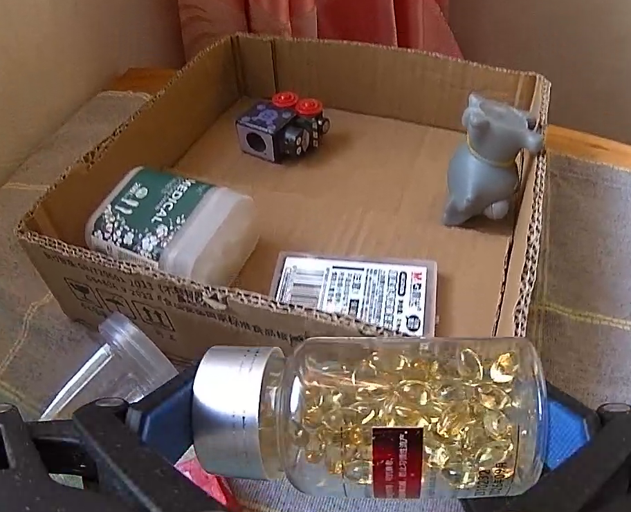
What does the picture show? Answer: A gripper holds a clear bottle of golden capsules in front of an open cardboard box with a few small items inside.
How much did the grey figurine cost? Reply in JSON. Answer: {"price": null, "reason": "The photo can't show what the figurine cost."}
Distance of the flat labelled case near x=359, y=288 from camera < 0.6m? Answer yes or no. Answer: yes
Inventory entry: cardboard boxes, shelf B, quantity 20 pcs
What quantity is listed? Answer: 20 pcs
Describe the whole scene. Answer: An open cardboard box sits on a cloth-covered surface, holding a grey animal figurine, a dark toy with red parts, a container with a green label and a flat labelled case. In front of it, a gripper holds a clear bottle of golden capsules with a silver cap. A reddish curtain hangs behind the box.
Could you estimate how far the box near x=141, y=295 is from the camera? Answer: 0.229m
